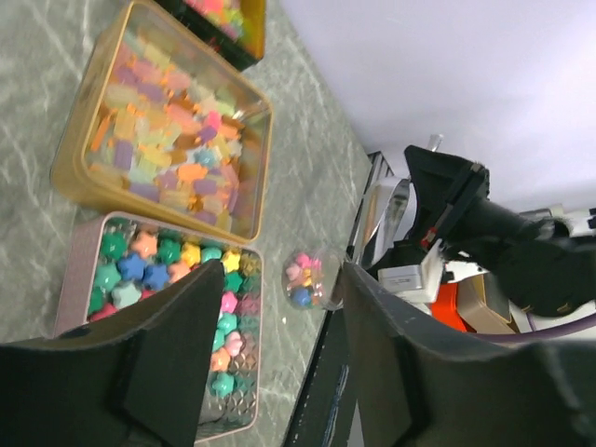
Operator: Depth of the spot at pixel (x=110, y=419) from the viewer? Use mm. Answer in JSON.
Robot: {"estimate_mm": 65}
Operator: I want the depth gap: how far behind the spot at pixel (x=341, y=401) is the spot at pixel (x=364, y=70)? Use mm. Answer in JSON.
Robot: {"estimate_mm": 159}
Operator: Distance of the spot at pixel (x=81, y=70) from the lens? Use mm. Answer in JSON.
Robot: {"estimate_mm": 320}
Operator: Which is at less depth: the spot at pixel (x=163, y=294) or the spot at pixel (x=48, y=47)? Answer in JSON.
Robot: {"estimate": "spot at pixel (x=163, y=294)"}
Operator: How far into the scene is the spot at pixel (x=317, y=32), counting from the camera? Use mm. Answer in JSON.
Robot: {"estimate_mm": 650}
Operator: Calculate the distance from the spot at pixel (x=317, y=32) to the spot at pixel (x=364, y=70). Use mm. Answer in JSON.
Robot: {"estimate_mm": 112}
